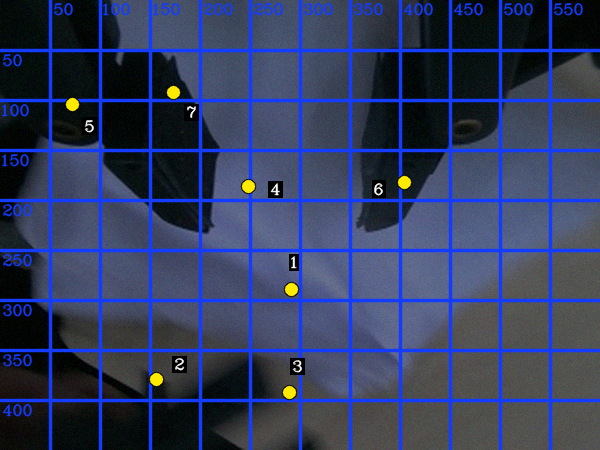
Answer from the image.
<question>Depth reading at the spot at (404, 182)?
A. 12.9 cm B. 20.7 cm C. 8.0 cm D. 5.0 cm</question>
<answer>C</answer>
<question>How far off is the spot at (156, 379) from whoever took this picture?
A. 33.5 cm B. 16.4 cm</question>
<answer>A</answer>
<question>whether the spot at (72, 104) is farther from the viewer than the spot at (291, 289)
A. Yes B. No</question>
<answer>B</answer>
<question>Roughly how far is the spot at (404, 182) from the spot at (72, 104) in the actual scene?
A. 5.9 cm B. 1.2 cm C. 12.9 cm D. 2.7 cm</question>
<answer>A</answer>
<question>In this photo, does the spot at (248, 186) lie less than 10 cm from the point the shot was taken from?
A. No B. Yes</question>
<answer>A</answer>
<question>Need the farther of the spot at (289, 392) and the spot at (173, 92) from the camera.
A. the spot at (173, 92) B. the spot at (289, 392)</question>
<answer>B</answer>
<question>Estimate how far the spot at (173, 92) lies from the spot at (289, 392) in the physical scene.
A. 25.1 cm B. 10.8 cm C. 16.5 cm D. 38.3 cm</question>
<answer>A</answer>
